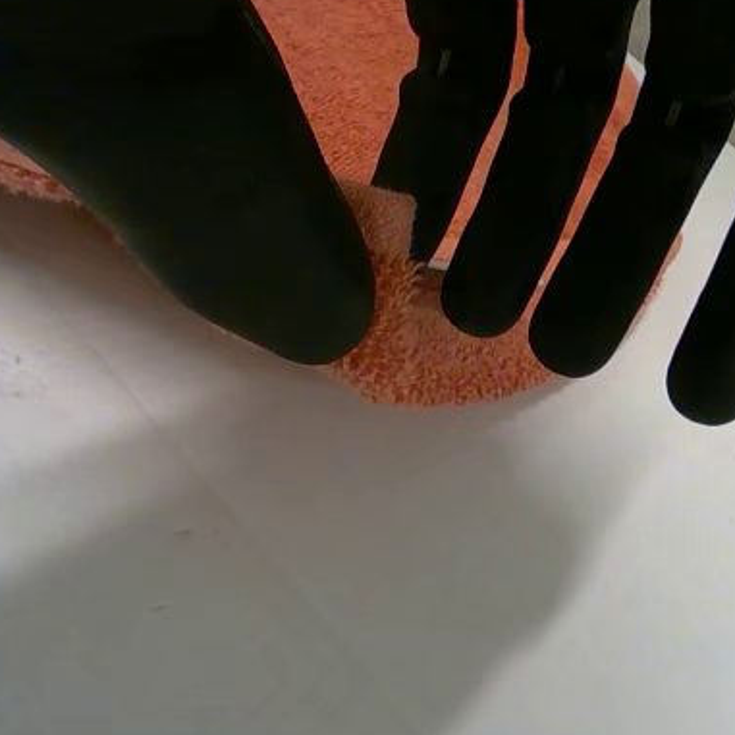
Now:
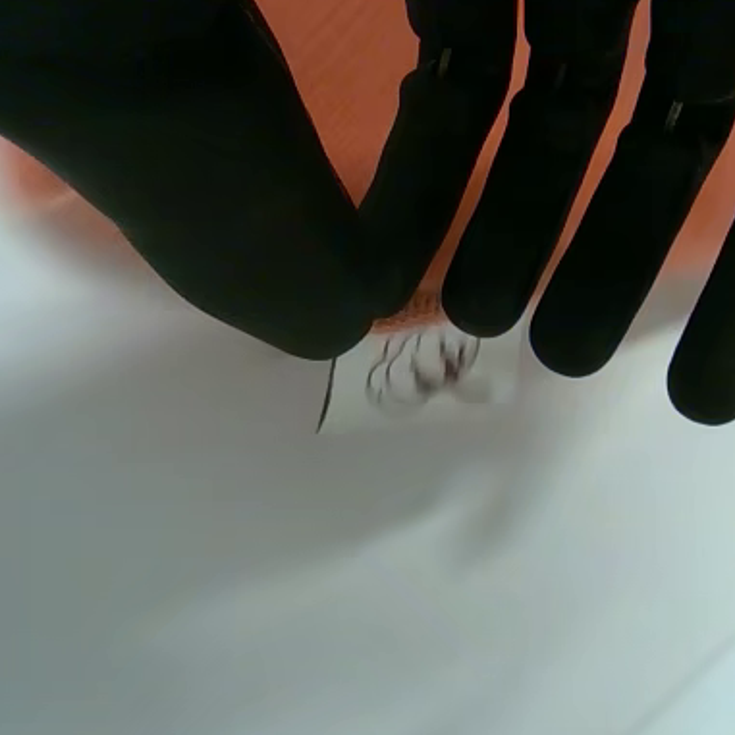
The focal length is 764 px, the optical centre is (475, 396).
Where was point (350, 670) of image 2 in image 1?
out of view
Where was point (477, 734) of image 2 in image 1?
out of view
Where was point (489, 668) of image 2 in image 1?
out of view
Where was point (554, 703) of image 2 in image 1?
out of view
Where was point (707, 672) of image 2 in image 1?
out of view
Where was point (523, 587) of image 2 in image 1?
out of view
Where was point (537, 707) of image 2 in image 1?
out of view
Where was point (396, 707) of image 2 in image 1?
out of view
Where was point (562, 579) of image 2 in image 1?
out of view
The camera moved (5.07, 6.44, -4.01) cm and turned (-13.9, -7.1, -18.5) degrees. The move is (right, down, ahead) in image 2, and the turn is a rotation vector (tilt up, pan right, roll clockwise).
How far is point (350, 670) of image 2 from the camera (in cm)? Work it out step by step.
In image 1: out of view, so can't triangulate
Depth ≈ 18.2 cm
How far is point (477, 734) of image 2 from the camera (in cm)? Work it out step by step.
In image 1: out of view, so can't triangulate
Depth ≈ 19.4 cm
